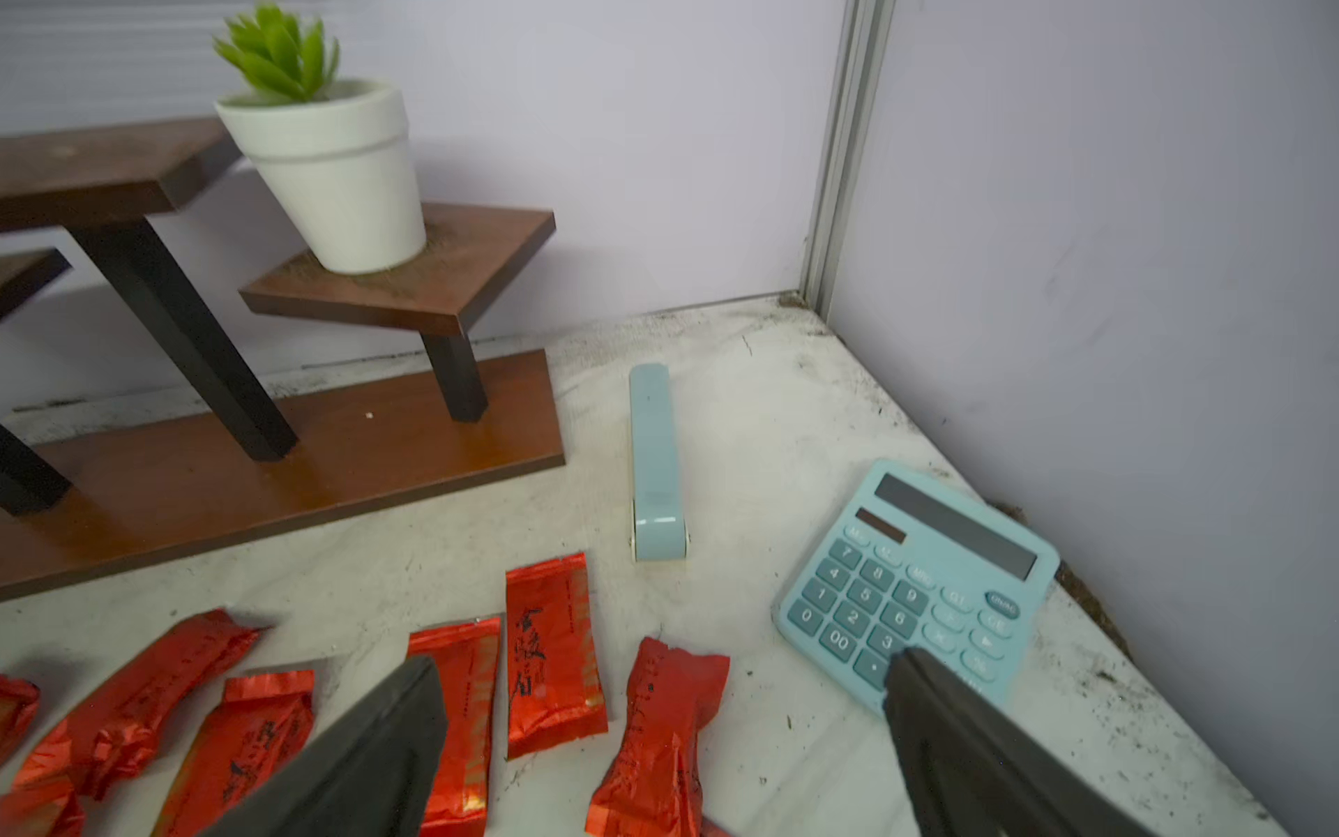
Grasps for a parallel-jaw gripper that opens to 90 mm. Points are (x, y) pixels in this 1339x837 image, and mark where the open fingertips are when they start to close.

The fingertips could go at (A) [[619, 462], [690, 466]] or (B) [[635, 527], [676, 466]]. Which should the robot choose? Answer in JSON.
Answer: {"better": "A", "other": "too_narrow"}

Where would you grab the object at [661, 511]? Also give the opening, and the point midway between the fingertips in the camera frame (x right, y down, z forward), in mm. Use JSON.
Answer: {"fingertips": [[619, 466], [689, 462]], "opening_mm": 54, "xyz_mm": [-5, 39, 361]}

